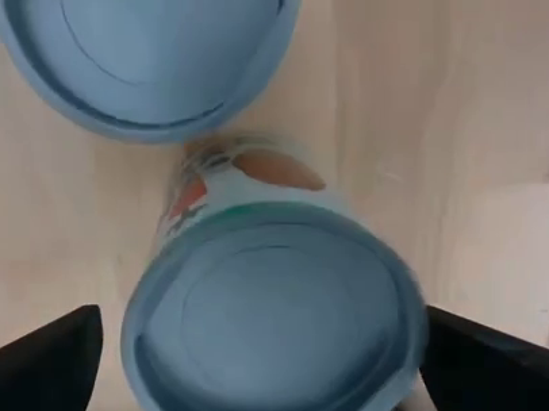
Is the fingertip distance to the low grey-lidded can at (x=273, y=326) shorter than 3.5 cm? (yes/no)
Yes.
